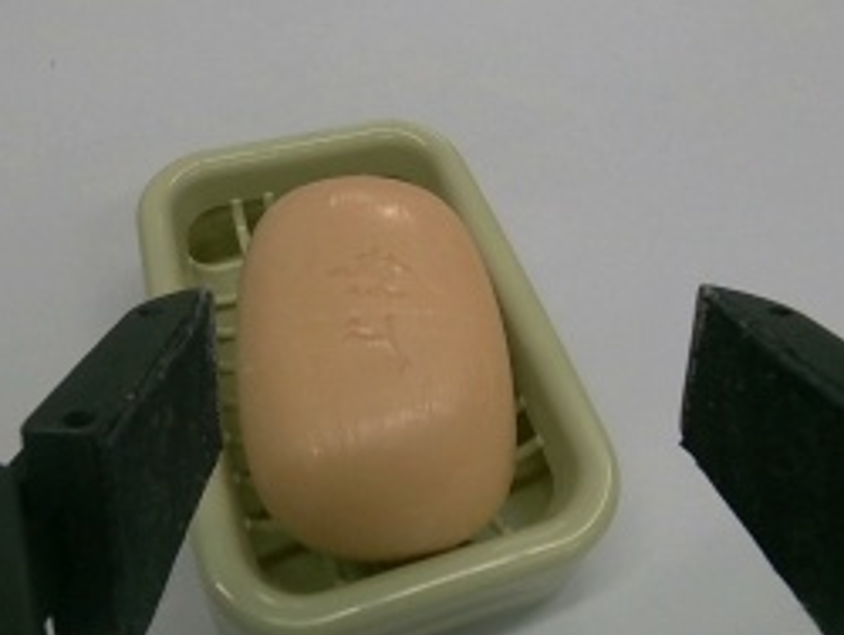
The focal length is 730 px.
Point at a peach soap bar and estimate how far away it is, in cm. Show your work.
Pixel: (373, 352)
Endpoints: (376, 180), (376, 559)
Size in pixels = 559 − 180 = 379 px
Actual size ≈ 7.7 cm
Distance from the camera = focal length × actual size ÷ size in pixels = 730 × 7.7 ÷ 379 = 14.8 cm
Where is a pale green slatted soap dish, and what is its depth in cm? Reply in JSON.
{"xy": [312, 609], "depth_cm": 12.7}
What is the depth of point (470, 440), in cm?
13.3
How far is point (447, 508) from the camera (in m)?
0.133
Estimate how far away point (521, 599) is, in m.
0.150
